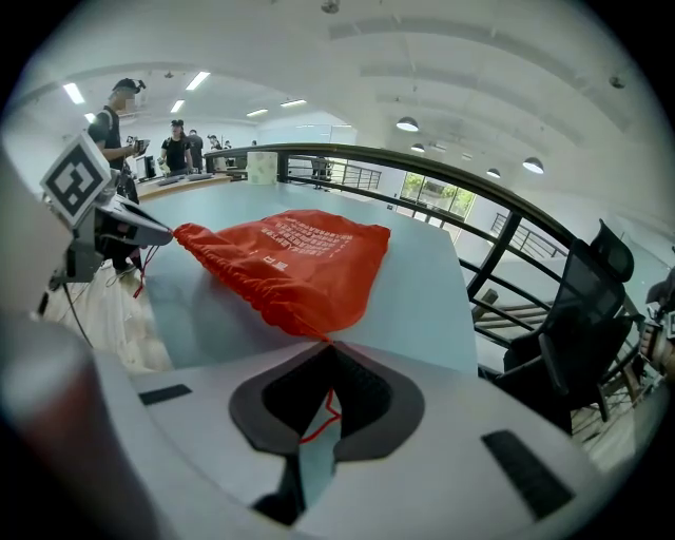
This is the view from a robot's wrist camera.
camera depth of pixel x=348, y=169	477.1 cm
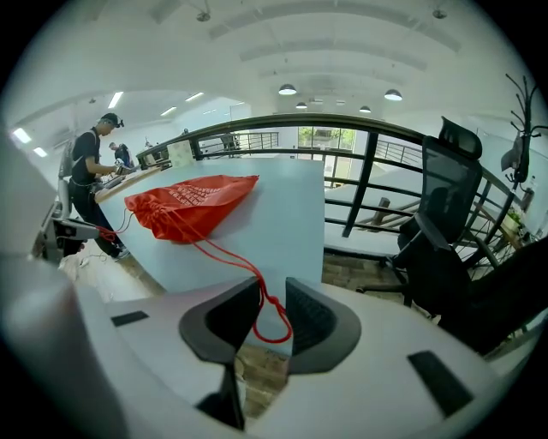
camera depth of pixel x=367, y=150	63.0 cm
